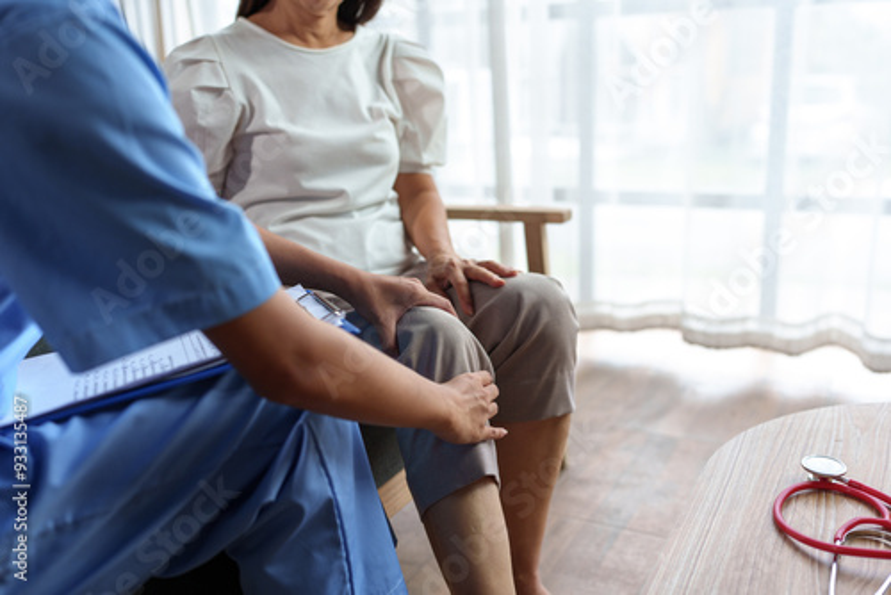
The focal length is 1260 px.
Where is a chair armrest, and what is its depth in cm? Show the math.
Location: (528, 223)
Edge pixels: (446, 207), (546, 236)
Size in pixels = sqrt((546 - 446)^2 + (236 - 207)^2) = 104 px
Actual size ≈ 20.8 cm
Depth = focal length * actual size / size in pixels = 1260 * 20.8 / 104 = 252.0 cm
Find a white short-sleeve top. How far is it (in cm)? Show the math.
Location: (314, 132)
Edge pixels: (168, 57), (428, 171)
Size in pixels = sqrt((428 - 168)^2 + (171 - 57)^2) = 284 px
Actual size ≈ 52.2 cm
Depth = focal length * actual size / size in pixels = 1260 * 52.2 / 284 = 231.6 cm
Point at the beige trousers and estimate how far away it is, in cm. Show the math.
Location: (498, 348)
Edge pixels: (408, 485), (551, 278)
Size in pixels = sqrt((551 - 408)^2 + (485 - 278)^2) = 252 px
Actual size ≈ 42.0 cm
Depth = focal length * actual size / size in pixels = 1260 * 42.0 / 252 = 210.0 cm
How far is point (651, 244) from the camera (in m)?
3.365
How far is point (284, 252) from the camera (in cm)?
207.4
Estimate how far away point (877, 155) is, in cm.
296.1
